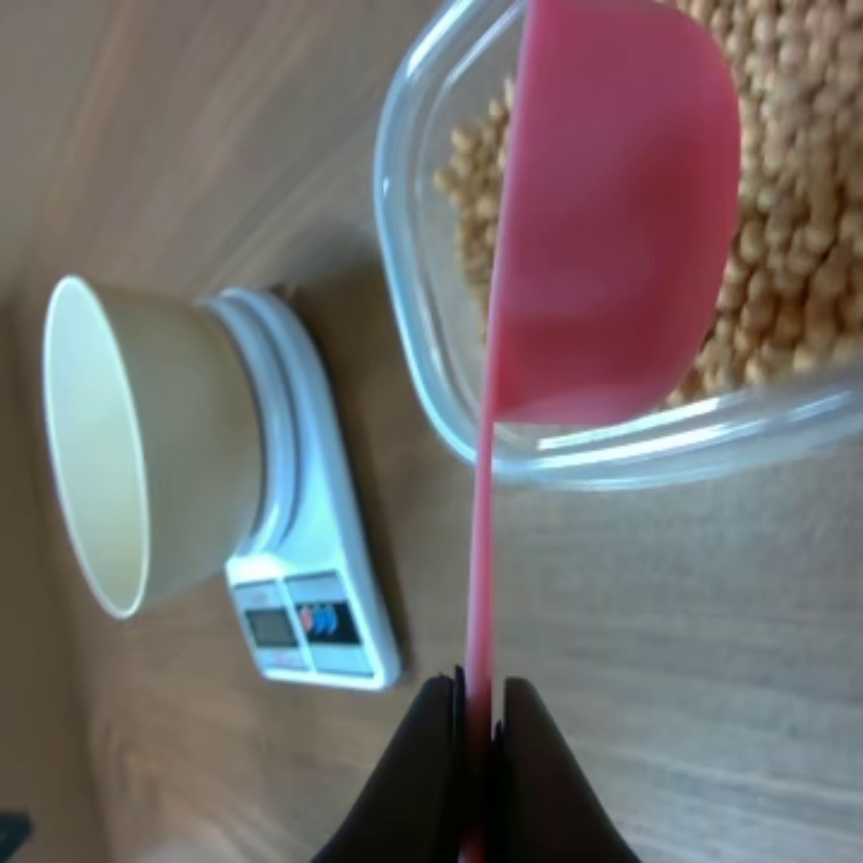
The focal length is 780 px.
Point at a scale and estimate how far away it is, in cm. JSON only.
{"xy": [305, 595], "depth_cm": 40.5}
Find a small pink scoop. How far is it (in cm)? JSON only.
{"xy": [619, 192], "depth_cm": 10.7}
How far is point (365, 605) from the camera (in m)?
0.369
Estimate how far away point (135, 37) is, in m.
0.543
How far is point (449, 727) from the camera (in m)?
0.077
